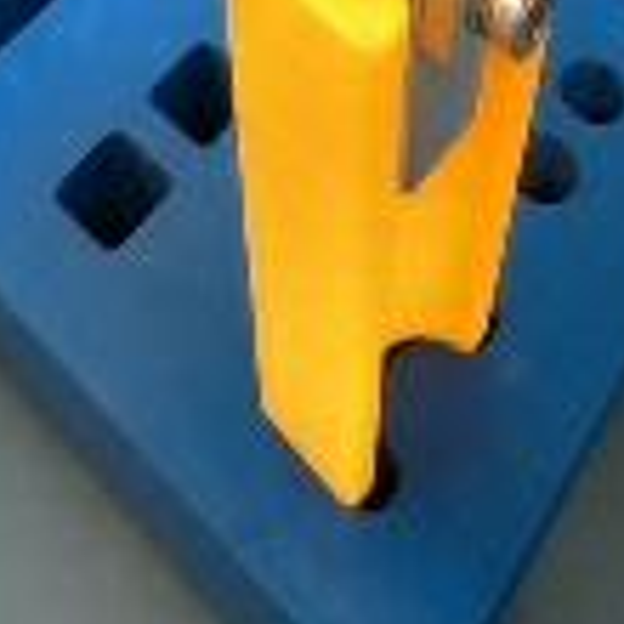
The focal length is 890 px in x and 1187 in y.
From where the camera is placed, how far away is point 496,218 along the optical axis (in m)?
0.172

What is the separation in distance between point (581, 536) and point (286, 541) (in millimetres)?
94

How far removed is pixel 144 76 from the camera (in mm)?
239

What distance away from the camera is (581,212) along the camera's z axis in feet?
0.722

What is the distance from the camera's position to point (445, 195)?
0.549 feet

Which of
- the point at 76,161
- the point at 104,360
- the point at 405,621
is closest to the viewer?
the point at 405,621

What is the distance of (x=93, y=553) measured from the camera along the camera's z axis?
236 millimetres

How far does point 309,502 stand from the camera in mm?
188

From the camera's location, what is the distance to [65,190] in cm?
22.6

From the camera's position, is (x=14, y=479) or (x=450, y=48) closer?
(x=450, y=48)

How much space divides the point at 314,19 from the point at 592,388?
118mm

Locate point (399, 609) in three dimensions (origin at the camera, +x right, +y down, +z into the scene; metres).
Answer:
(0.018, 0.045, 0.179)

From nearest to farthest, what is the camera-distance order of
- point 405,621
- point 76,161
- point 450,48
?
point 450,48 → point 405,621 → point 76,161

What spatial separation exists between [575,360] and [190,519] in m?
0.091

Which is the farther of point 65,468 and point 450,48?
point 65,468

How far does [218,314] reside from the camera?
20.8 centimetres

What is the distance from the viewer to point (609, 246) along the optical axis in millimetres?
216

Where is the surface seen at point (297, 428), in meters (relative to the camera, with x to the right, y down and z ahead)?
(-0.003, 0.018, 0.184)

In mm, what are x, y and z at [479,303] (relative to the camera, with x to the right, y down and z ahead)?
(36, -1, 191)

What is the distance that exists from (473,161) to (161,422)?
8.2 cm
